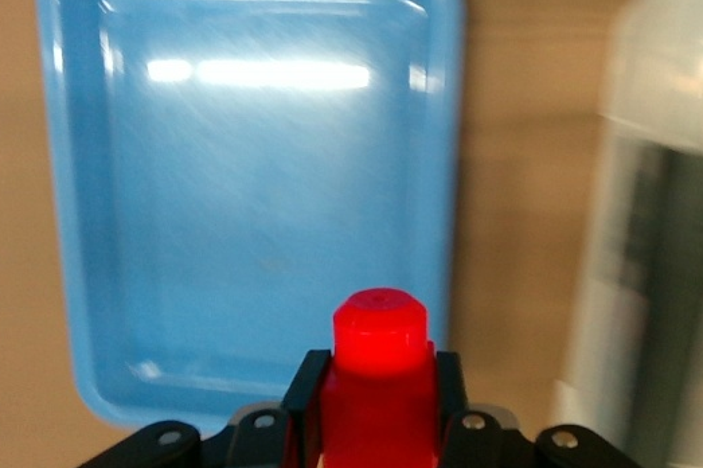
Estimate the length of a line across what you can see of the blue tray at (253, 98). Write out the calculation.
Real size ≈ 26.2 cm
Opposite edges: (55, 183), (452, 191)
Size in pixels = √((452 − 55)² + (191 − 183)²) = 397 px
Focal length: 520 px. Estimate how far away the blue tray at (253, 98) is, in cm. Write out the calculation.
Distance = focal length × real size ÷ size in pixels = 520 × 26.2 ÷ 397 = 34.3 cm
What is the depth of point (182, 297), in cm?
38.2
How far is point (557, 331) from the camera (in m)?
0.366
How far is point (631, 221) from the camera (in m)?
0.185
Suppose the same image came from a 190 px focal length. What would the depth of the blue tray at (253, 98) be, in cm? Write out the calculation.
Distance = focal length × real size ÷ size in pixels = 190 × 26.2 ÷ 397 = 12.5 cm
